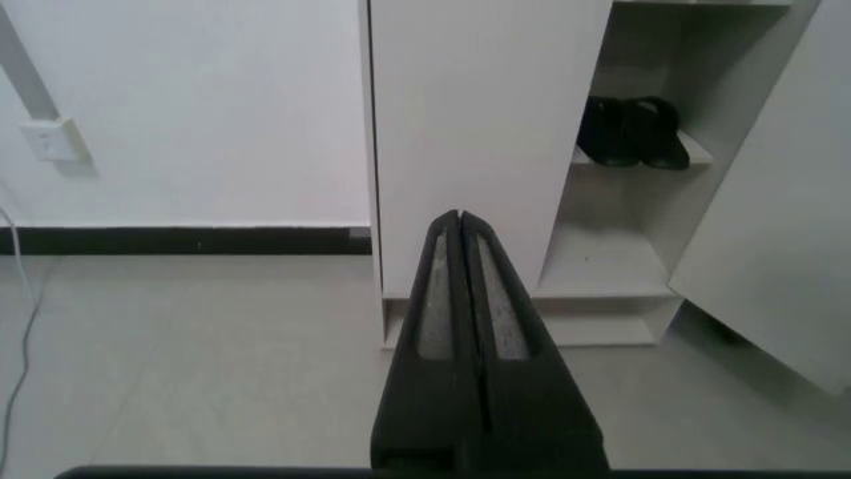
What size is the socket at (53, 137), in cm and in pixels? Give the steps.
Physical size: about 7.6 cm
Opposite edges: (52, 119), (56, 162)
Size in pixels = sqrt((56 - 52)^2 + (162 - 119)^2) = 43 px
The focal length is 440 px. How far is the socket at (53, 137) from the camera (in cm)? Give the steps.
Distance from the camera = focal length * physical size / size in pixels = 440 * 7.6 / 43 = 77.8 cm
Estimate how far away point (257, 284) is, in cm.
85.4
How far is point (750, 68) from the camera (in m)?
0.535
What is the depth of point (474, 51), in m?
0.431
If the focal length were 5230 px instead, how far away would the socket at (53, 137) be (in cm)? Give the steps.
Distance from the camera = focal length * physical size / size in pixels = 5230 * 7.6 / 43 = 924.4 cm
